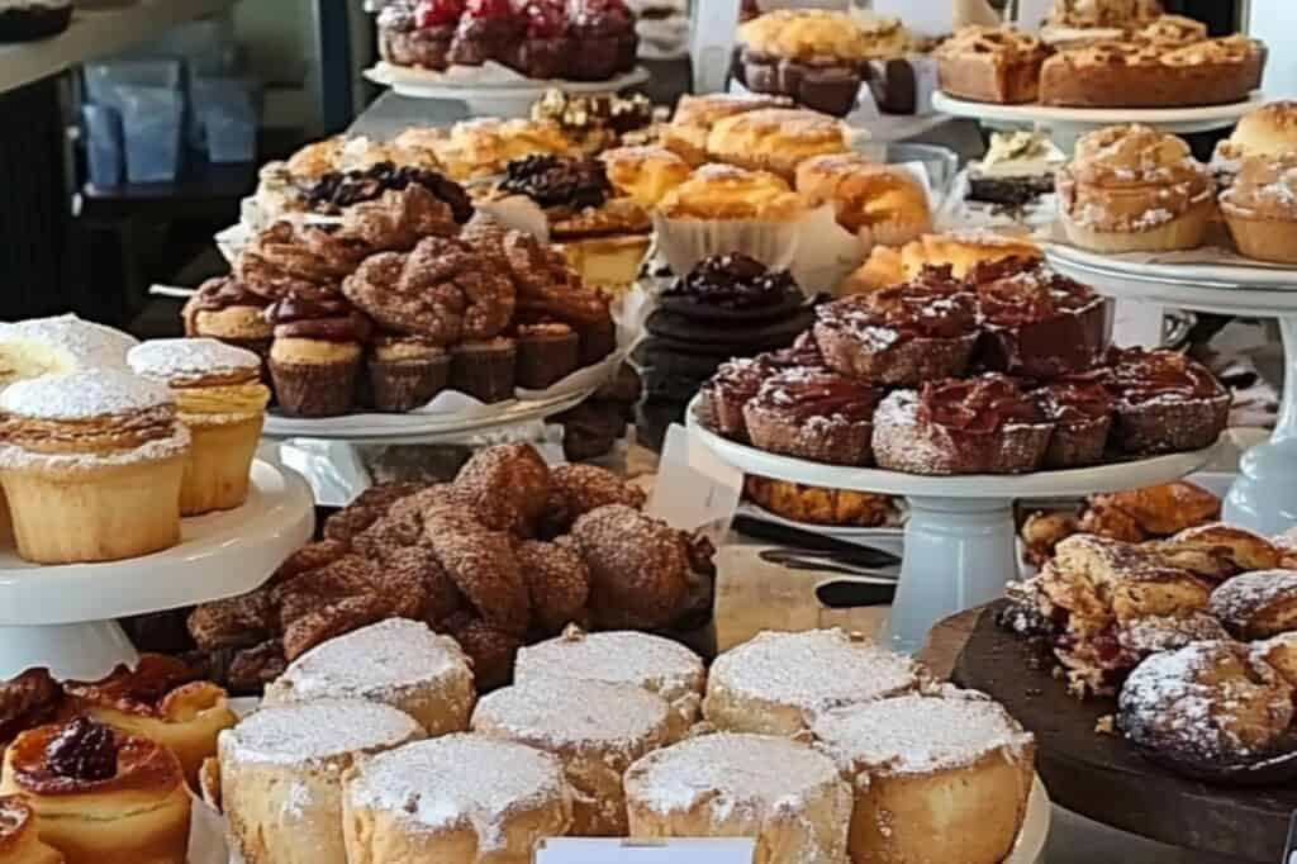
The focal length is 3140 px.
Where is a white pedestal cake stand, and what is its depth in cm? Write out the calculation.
Pixel: (953, 521)
Edge pixels: (692, 431), (1201, 466)
Apparent size = √((1201 − 692)² + (466 − 431)²) = 510 px
True size ≈ 26.2 cm
Distance from the camera = focal length × true size ÷ apparent size = 3140 × 26.2 ÷ 510 = 161.3 cm
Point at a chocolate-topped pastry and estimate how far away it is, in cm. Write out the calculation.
Pixel: (961, 428)
Edge pixels: (874, 431), (1051, 426)
Apparent size = √((1051 − 874)² + (431 − 426)²) = 177 px
True size ≈ 8.9 cm
Distance from the camera = focal length × true size ÷ apparent size = 3140 × 8.9 ÷ 177 = 157.9 cm
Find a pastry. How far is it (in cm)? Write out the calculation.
Pixel: (799, 679)
Edge pixels: (703, 702), (913, 663)
Apparent size = √((913 − 703)² + (702 − 663)²) = 214 px
True size ≈ 8.6 cm
Distance from the camera = focal length × true size ÷ apparent size = 3140 × 8.6 ÷ 214 = 126.2 cm
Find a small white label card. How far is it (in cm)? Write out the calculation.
Pixel: (645, 853)
Edge pixels: (536, 853), (754, 850)
Apparent size = √((754 − 536)² + (853 − 850)²) = 218 px
True size ≈ 7.6 cm
Distance from the camera = focal length × true size ÷ apparent size = 3140 × 7.6 ÷ 218 = 109.5 cm
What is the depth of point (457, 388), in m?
1.846
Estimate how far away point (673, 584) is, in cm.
159.2
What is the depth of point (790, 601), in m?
1.738
